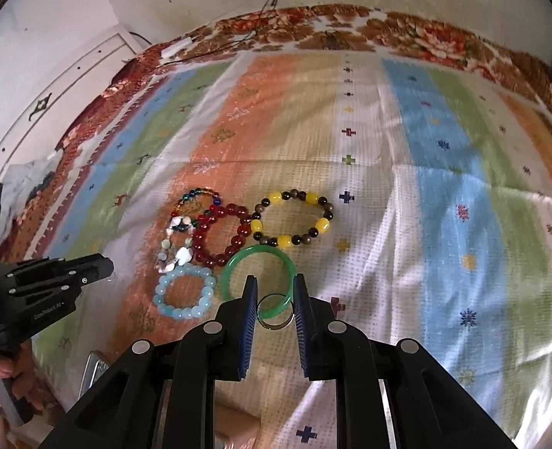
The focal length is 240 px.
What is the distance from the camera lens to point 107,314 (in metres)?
0.216

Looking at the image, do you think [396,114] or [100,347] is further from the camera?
[396,114]

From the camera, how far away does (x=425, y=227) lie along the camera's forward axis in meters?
0.207

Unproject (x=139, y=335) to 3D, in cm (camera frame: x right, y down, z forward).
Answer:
(-14.7, 11.9, 20.2)

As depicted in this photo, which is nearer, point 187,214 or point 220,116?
point 187,214

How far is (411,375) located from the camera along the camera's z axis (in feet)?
0.159

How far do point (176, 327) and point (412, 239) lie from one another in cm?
24.9

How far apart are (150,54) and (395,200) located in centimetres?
111.3

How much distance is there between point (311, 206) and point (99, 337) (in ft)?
0.975

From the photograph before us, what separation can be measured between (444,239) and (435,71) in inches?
19.09

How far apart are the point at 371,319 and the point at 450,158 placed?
238 mm

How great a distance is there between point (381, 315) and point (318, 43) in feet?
2.255

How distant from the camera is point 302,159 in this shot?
0.287m

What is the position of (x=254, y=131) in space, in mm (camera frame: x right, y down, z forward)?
(-32, -139, 334)

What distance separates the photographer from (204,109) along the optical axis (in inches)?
16.12

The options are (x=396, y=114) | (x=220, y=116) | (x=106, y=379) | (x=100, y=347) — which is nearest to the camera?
(x=106, y=379)

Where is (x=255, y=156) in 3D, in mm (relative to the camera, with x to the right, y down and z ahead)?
(-27, -90, 304)

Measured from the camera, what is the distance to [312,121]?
32.2cm

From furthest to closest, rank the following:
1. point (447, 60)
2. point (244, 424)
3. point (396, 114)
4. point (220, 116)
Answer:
point (447, 60) > point (220, 116) > point (396, 114) > point (244, 424)

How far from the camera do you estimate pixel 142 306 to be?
8.64 inches

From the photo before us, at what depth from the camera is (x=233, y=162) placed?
0.308 metres

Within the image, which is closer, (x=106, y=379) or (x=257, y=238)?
(x=106, y=379)

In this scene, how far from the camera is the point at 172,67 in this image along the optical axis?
63.3 centimetres
